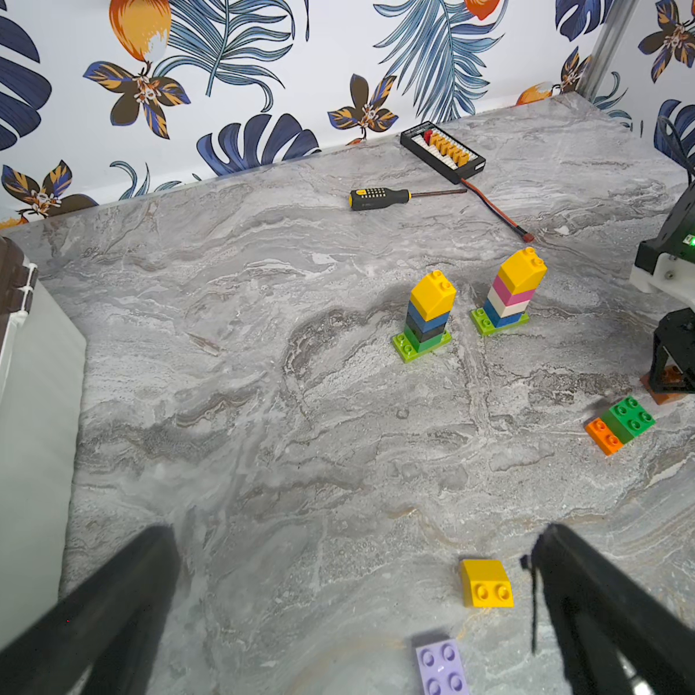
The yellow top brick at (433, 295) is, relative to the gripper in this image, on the right.
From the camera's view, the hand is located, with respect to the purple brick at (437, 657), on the left.
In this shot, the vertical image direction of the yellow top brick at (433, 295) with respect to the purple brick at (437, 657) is up.
